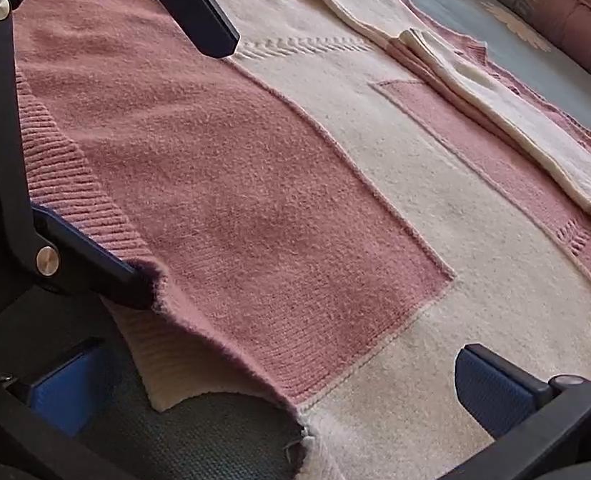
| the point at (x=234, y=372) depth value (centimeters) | 17 |
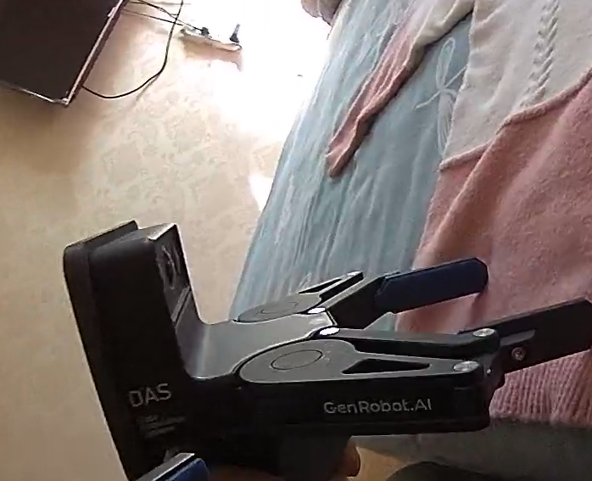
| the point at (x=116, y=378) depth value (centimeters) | 22 |
